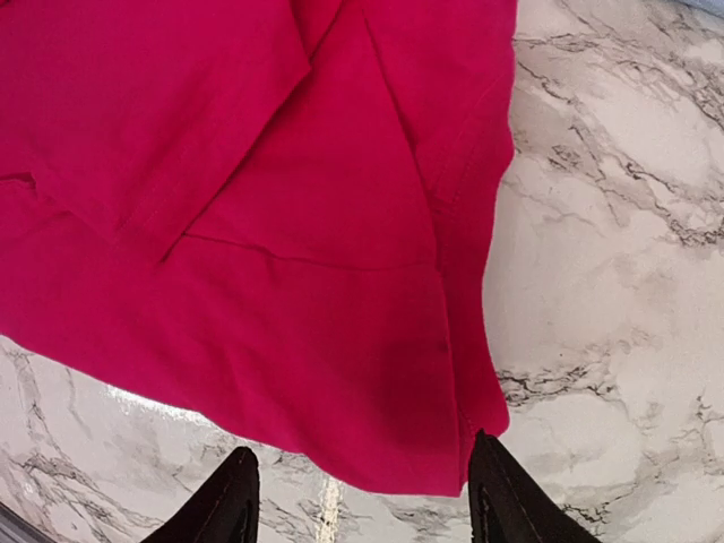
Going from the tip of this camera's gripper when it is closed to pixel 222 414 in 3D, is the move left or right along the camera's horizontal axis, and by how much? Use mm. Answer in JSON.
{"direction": "left", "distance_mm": 60}

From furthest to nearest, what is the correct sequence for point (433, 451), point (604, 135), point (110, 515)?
1. point (110, 515)
2. point (604, 135)
3. point (433, 451)

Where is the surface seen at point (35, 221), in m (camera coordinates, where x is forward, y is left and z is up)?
(0.173, 0.184, 0.028)

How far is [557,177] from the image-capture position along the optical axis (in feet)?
0.493

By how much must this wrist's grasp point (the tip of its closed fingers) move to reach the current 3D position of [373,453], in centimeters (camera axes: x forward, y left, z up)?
(3.8, -0.7, -1.5)

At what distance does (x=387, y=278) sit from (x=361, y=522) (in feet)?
0.400

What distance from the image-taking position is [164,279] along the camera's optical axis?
16.3 cm

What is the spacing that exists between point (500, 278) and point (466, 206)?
0.039m

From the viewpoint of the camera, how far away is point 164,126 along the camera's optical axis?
143mm

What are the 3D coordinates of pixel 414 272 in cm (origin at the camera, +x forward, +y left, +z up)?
(13.9, -2.2, -0.1)

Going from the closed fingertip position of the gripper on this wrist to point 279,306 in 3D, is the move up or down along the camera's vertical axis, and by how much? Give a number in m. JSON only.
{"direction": "up", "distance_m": 0.037}

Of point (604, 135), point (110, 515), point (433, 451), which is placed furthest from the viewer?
point (110, 515)

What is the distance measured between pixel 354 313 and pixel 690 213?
0.172 m

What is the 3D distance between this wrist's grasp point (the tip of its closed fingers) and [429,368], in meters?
0.049

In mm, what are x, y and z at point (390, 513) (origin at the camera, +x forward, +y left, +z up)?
(162, -18, -117)

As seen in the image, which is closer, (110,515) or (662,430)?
(662,430)

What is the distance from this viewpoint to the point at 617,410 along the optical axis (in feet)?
0.487

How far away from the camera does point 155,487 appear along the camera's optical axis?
178mm

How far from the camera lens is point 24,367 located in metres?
0.189

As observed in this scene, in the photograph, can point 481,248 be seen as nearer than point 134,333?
Yes

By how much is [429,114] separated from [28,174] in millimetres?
227

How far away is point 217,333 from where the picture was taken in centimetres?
16.2

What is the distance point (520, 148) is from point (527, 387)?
103mm

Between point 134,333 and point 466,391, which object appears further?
point 134,333

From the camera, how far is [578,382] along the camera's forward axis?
0.151 metres

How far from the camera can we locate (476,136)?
0.129m

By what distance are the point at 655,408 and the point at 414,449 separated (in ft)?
0.429
